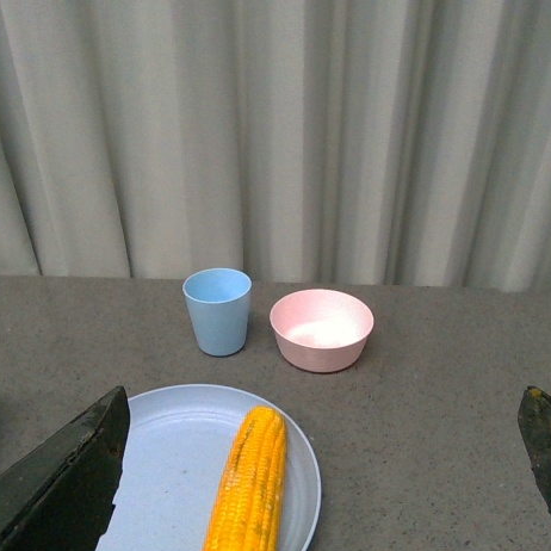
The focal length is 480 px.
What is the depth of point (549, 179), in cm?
61.7
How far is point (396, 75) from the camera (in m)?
0.567
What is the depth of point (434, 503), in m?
0.390
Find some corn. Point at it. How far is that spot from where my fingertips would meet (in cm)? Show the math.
Where the fingertips would meet: pixel (313, 398), depth ≈ 10.0 cm
Corn: pixel (242, 533), depth ≈ 31.6 cm
Forward = object depth − fingertip depth = 31.6 − 10.0 = 21.6 cm
Right of the fingertips ≈ -3.0 cm
Down from the fingertips ≈ 13.9 cm
Total distance = √(forward² + right² + down²) = √(21.6² + (-3.0)² + 13.9²) = 25.9 cm
